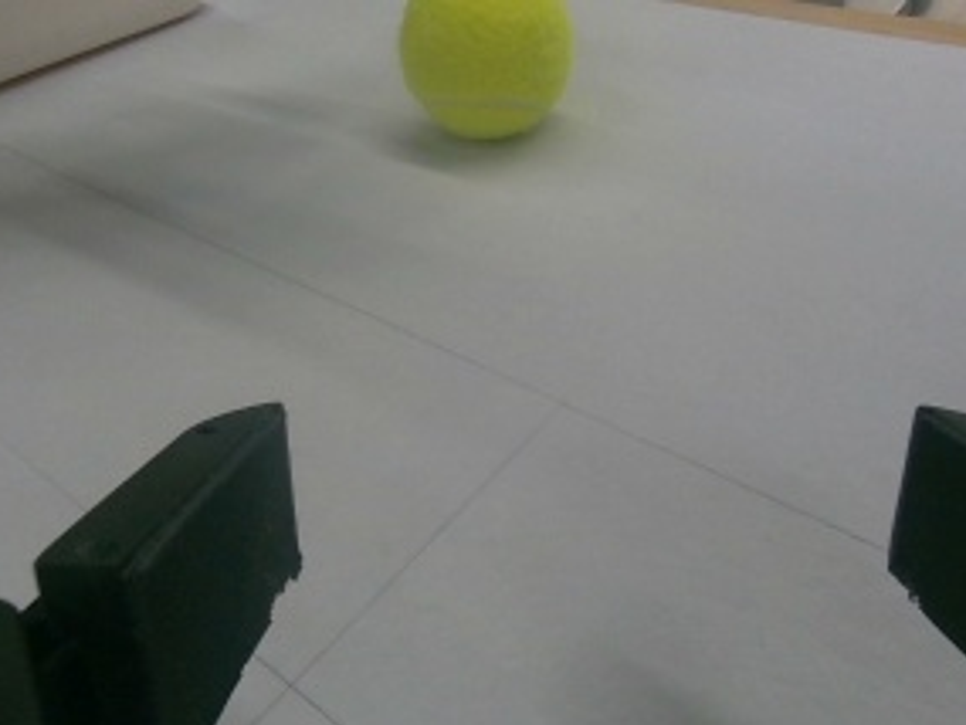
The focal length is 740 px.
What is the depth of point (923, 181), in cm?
26.1
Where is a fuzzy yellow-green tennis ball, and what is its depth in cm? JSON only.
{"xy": [486, 49], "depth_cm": 25.9}
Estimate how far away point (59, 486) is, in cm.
18.3
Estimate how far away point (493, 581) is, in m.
0.16
